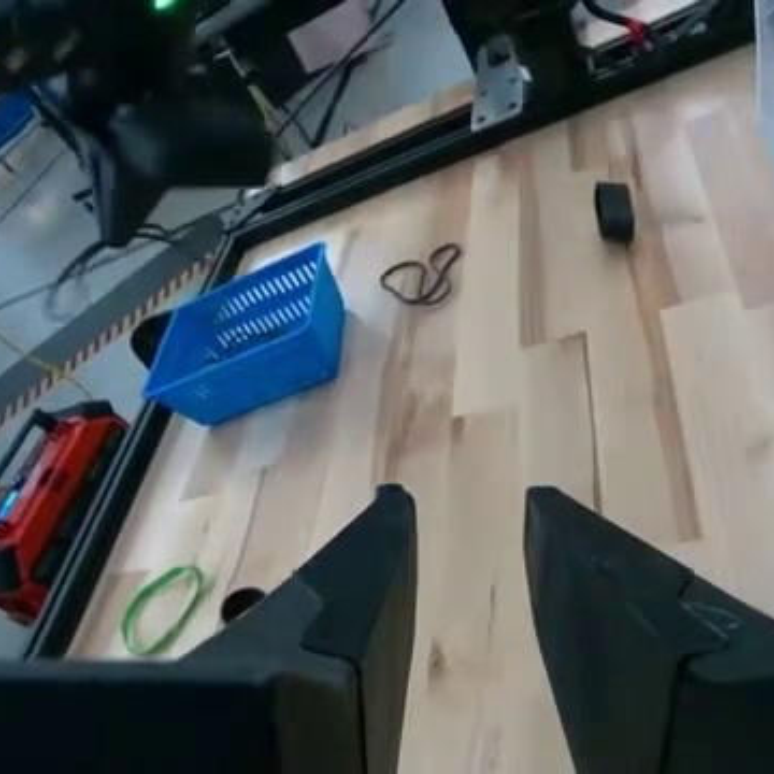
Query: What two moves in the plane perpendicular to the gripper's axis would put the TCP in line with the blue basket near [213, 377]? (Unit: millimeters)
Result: To center the blue basket near [213, 377] on the tool axis, the gripper moves 152 millimeters to the left and 105 millimeters down.
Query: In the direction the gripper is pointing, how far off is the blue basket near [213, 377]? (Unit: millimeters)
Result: Depth-wise, along the approach, the blue basket near [213, 377] lies in front of the fingers by 381 millimeters.
